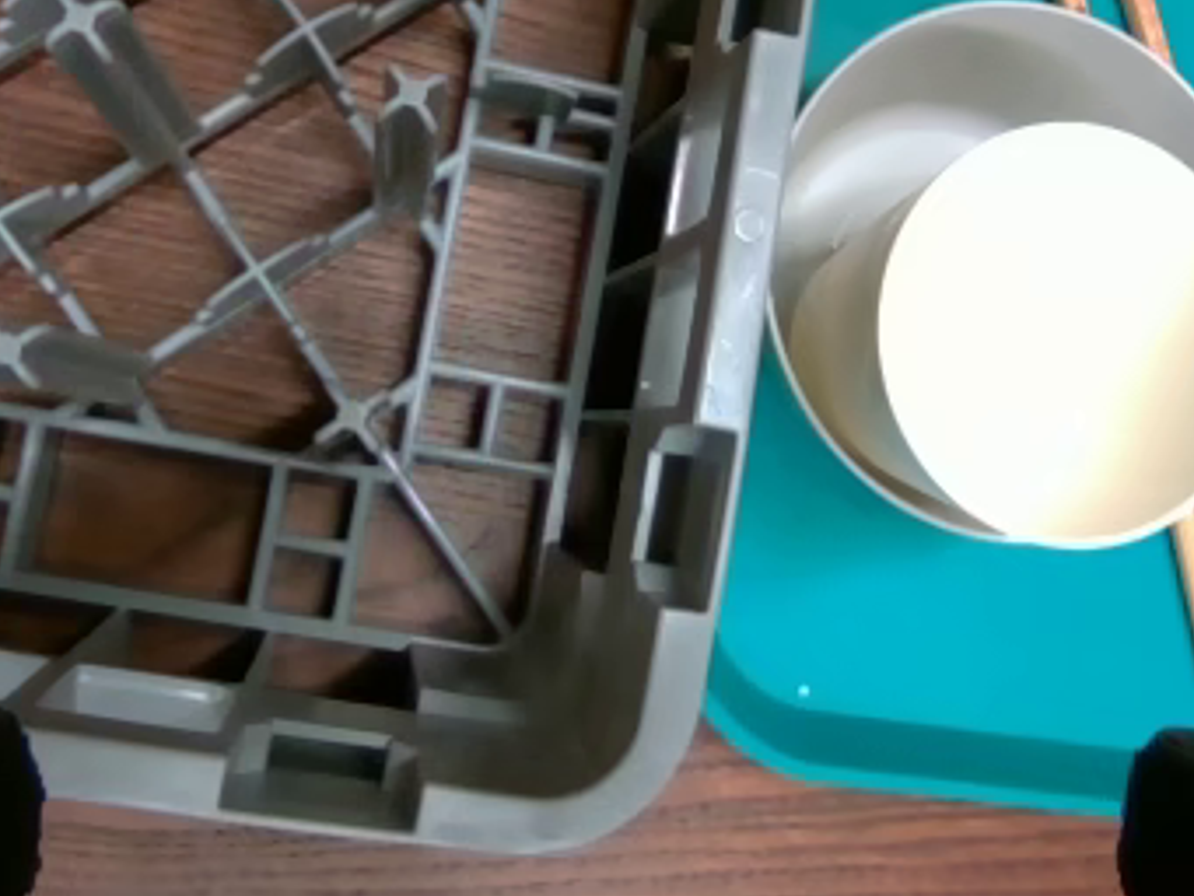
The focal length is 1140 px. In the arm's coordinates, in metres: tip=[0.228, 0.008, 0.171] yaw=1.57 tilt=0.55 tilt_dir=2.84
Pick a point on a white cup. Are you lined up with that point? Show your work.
White cup: at (1027, 320)
Spot straight below the gripper: (447, 567)
Offset right in the image ≈ 0.098 m
Offset up in the image ≈ 0.051 m
Image right, in the arm's axes = (cos(yaw), sin(yaw)) = (cos(1.57), sin(1.57)) = (0.001, 1.000)
Image up, in the arm's axes = (-sin(yaw), cos(yaw)) = (-1.000, 0.001)
Move = offset right * image right + offset up * image up = 0.098 * (0.001, 1.000) + 0.051 * (-1.000, 0.001) = (-0.051, 0.098) m
Target = tip + move = (0.228, 0.008) + (-0.051, 0.098) = (0.177, 0.106) m
Distance to move = sqrt((-0.051)^2 + 0.098^2) = 0.110 m
Lined up (within 0.02 m)? 0.110 >= 0.02, so no
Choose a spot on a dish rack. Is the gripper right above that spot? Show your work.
Dish rack: at (243, 701)
Spot straight below the gripper: (447, 567)
Offset right in the image ≈ -0.039 m
Offset up in the image ≈ -0.018 m
Image right, in the arm's axes = (cos(yaw), sin(yaw)) = (cos(1.57), sin(1.57)) = (0.001, 1.000)
Image up, in the arm's axes = (-sin(yaw), cos(yaw)) = (-1.000, 0.001)
Move = offset right * image right + offset up * image up = -0.039 * (0.001, 1.000) + (-0.018) * (-1.000, 0.001) = (0.018, -0.039) m
Target = tip + move = (0.228, 0.008) + (0.018, -0.039) = (0.246, -0.031) m
Distance to move = sqrt(0.018^2 + (-0.039)^2) = 0.043 m
Lined up (within 0.02 m)? 0.043 >= 0.02, so no
